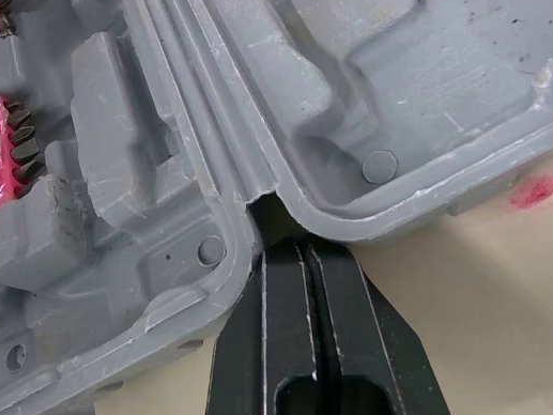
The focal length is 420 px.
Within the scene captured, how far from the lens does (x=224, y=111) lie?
10.0cm

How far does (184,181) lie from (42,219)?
0.150 ft

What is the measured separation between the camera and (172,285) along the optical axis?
4.20 inches

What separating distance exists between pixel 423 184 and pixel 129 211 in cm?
7.3

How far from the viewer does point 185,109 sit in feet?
0.330

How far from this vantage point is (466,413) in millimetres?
82

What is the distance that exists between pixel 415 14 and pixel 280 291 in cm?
7.7

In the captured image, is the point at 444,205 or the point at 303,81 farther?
the point at 303,81

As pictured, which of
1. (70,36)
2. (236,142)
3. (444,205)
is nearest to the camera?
(444,205)

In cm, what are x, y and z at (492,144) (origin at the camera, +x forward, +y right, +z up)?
(7.3, 3.7, 1.1)

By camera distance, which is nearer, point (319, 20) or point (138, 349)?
point (138, 349)

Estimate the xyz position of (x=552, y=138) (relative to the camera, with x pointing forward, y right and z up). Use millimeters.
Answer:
(69, 44, 11)

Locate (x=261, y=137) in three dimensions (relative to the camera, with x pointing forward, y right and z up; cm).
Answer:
(9.3, -0.3, 1.5)

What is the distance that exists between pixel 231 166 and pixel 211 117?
15 mm

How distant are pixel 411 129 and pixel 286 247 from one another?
3.9 centimetres

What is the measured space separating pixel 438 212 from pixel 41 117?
13.5 cm

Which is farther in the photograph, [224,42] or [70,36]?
[70,36]

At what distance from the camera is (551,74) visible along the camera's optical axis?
0.242 ft

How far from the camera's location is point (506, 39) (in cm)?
9.5

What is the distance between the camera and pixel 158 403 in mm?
105

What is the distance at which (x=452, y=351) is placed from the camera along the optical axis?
8.5 cm

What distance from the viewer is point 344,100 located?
0.101m

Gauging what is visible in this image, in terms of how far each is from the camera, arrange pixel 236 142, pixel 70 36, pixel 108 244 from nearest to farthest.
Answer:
1. pixel 236 142
2. pixel 108 244
3. pixel 70 36
